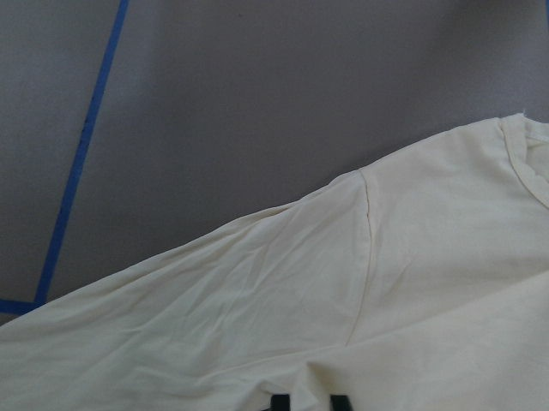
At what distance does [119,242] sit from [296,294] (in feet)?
0.476

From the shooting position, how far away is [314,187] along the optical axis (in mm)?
314

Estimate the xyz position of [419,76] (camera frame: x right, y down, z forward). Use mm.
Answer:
(121, -108, 335)

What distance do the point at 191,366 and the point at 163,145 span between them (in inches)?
7.00

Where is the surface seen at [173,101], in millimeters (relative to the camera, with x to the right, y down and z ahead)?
(-90, -91, 351)

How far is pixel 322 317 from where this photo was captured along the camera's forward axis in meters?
0.277

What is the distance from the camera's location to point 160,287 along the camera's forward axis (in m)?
0.297

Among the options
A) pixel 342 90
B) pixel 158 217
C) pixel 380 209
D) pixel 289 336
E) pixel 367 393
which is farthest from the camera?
pixel 342 90

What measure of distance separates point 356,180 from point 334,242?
50 millimetres

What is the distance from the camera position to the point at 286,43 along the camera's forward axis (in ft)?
1.179

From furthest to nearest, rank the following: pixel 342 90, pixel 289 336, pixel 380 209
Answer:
pixel 342 90, pixel 380 209, pixel 289 336

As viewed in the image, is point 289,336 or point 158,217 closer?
point 289,336

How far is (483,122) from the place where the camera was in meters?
0.304

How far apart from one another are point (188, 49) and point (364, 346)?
29.6 cm

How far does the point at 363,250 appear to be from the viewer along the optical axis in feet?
0.948

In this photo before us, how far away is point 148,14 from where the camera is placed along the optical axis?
38.6cm

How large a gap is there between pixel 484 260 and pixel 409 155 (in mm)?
93

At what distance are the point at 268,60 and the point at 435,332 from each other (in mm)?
259

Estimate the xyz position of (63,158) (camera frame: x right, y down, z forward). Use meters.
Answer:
(-0.184, -0.040, 0.344)

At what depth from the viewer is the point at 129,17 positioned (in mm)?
387

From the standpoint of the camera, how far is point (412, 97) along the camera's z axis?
1.081 ft

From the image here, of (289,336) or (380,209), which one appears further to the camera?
(380,209)
